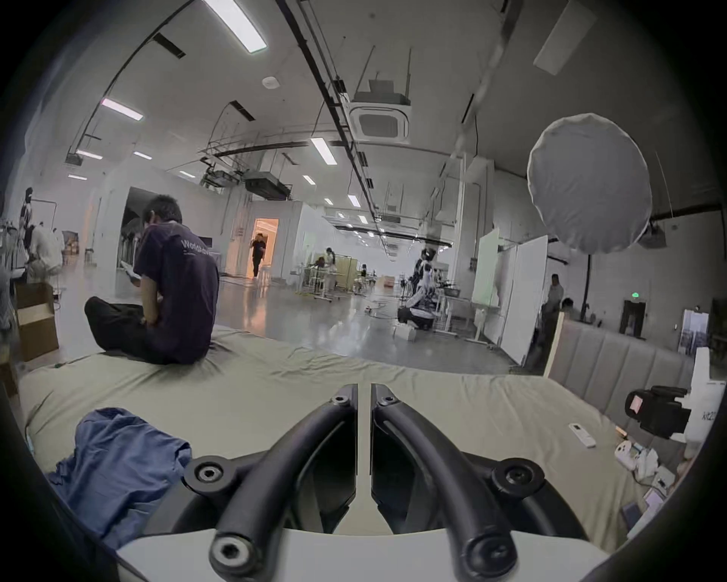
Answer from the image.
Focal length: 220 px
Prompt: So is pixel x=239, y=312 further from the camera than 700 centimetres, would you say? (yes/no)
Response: No

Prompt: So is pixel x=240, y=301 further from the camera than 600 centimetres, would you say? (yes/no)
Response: No

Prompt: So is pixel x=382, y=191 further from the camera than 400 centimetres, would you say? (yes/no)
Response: Yes

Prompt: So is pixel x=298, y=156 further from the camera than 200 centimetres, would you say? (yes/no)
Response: Yes

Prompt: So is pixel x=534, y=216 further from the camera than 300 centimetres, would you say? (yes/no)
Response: Yes

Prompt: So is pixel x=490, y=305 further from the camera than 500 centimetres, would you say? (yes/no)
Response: No

